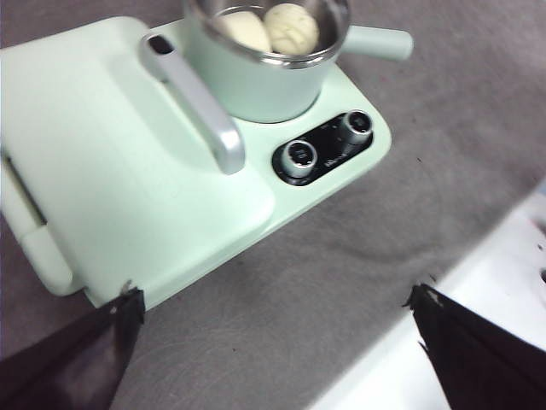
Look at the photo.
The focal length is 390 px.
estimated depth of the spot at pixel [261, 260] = 40 centimetres
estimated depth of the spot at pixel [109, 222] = 29 centimetres
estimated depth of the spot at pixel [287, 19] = 38 centimetres
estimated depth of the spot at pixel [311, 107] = 43 centimetres
